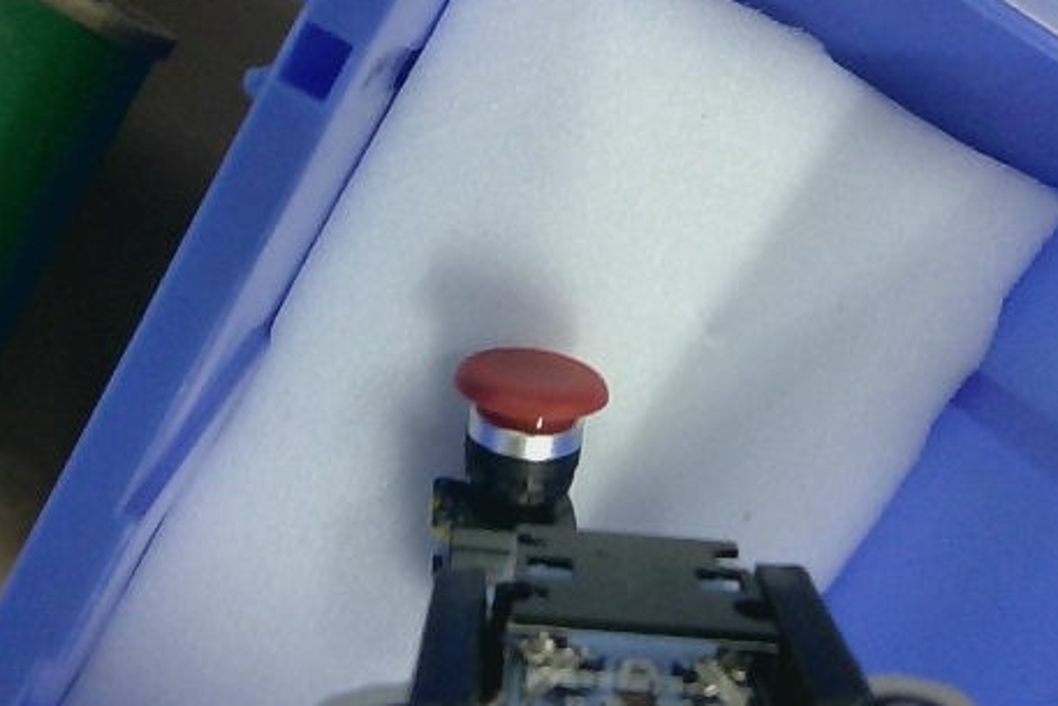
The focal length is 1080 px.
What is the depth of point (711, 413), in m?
0.297
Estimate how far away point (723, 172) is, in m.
0.285
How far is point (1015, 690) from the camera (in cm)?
23.5
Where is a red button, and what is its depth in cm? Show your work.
Pixel: (531, 392)
Edges: (457, 373), (602, 407)
Size in pixels = √((602 - 457)² + (407 - 373)²) = 149 px
True size ≈ 3.6 cm
Depth = focal length × true size / size in pixels = 1080 × 3.6 / 149 = 26.1 cm
